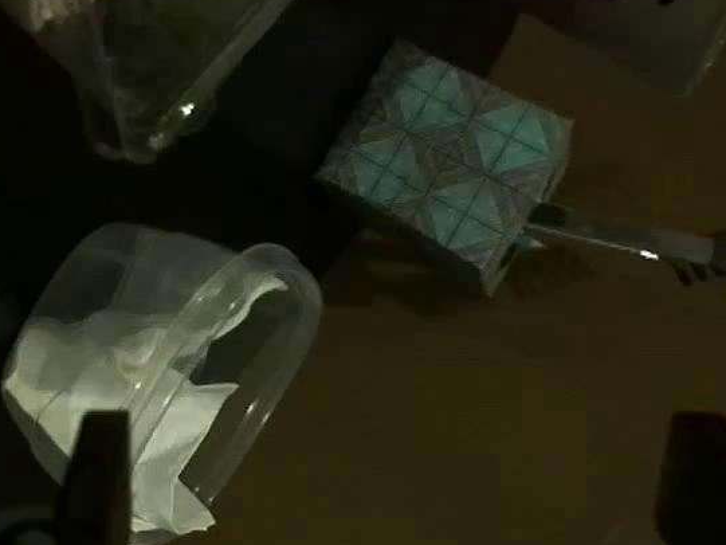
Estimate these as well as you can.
Measured in 3D, the distance from the lunchbox at (x=146, y=74) to point (x=246, y=152) is 0.240 m.
Looking through the camera, the lunchbox at (x=146, y=74) is about 0.318 m away.
For point (x=246, y=152) versus point (x=413, y=314), closer to the camera is point (x=246, y=152).
A string stretched from point (x=305, y=443) to point (x=427, y=512) would measure 0.103 m.
